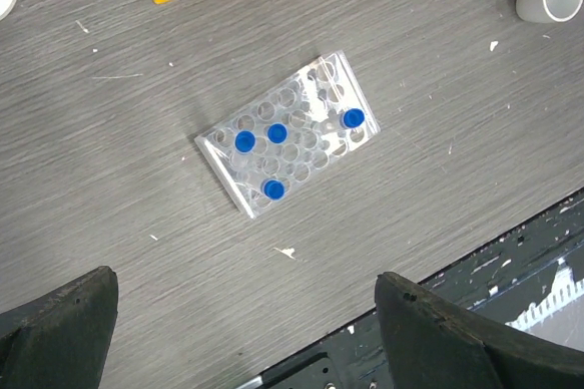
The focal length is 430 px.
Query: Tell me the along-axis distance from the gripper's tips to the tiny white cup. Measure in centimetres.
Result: 31.8 cm
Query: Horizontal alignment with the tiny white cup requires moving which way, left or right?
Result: Right
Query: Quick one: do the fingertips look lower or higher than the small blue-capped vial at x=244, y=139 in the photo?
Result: Lower
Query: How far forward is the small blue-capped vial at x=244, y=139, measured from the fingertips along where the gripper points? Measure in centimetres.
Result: 14.1 cm
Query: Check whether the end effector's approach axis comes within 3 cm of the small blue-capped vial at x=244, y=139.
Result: No
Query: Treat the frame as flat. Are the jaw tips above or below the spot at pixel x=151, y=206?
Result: Below
